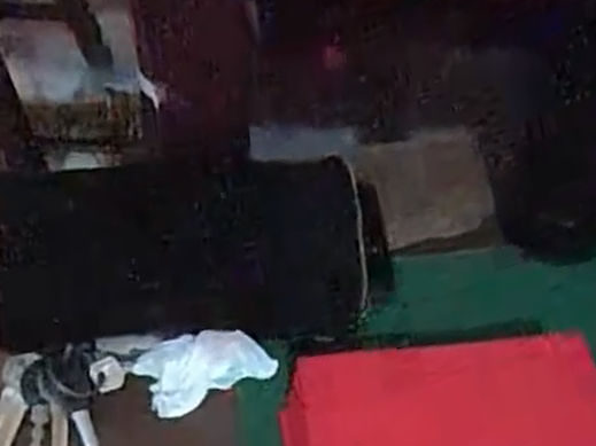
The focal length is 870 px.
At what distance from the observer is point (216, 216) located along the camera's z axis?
22.44 inches

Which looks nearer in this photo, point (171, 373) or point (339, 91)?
point (171, 373)

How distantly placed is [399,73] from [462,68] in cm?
3.4

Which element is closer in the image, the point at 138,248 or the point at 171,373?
the point at 171,373

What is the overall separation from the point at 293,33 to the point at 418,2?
7.1cm

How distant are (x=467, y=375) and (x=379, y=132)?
166 mm

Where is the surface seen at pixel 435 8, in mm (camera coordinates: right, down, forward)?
(71, -110, 444)

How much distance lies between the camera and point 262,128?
0.518m

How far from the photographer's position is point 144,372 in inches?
17.32

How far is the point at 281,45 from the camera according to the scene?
0.480m

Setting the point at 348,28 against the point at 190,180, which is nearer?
the point at 348,28

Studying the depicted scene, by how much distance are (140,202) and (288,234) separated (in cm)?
10.3

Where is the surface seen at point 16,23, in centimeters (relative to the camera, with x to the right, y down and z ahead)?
(-35.4, -25.1, 108.2)

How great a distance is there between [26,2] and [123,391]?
0.784m

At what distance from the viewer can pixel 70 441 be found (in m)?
0.425

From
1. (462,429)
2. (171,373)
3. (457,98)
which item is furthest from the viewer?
(457,98)

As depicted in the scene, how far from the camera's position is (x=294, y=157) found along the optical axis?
526mm

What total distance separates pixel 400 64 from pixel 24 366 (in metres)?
0.252

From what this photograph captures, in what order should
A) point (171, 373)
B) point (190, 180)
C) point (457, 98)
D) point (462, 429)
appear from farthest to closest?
point (190, 180) → point (457, 98) → point (171, 373) → point (462, 429)

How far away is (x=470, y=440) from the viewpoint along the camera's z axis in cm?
37.8

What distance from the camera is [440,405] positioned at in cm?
38.5

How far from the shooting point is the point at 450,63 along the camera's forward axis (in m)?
0.468

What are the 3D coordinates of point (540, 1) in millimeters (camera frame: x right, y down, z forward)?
(122, -112, 437)
